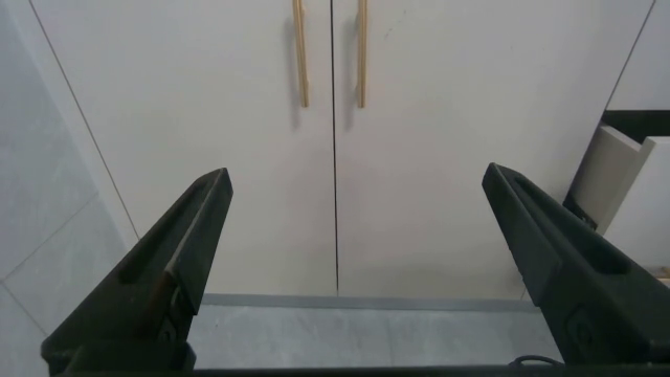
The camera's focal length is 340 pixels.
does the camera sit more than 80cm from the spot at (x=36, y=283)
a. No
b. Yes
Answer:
a
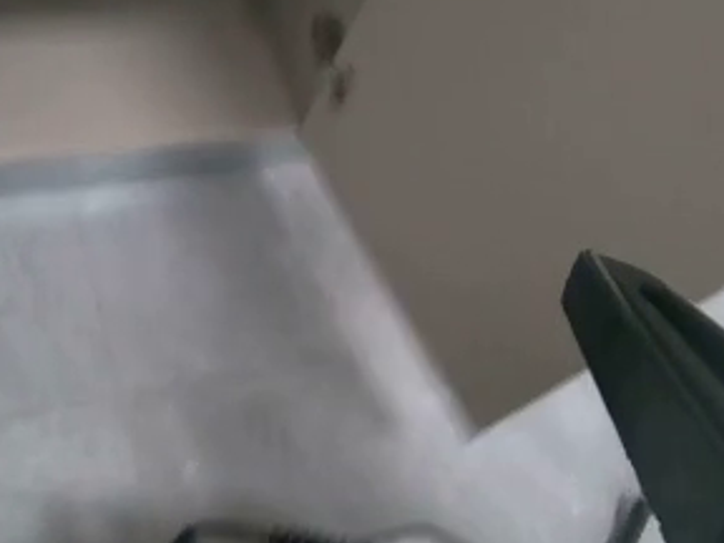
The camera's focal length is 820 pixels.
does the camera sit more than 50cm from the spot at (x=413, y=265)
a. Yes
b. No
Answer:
a
